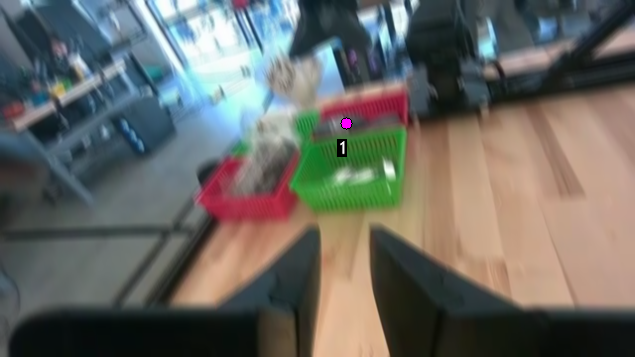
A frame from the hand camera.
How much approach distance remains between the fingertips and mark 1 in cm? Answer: 42.8 centimeters
